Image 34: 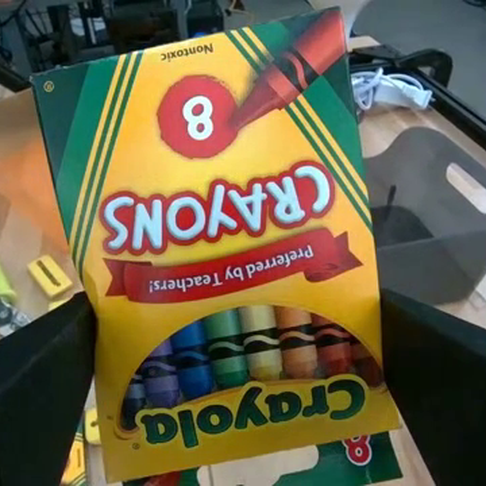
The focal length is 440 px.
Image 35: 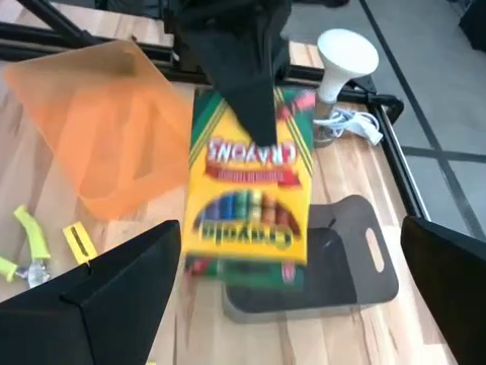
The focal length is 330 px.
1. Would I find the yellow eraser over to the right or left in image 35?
left
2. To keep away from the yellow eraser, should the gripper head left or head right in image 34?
right
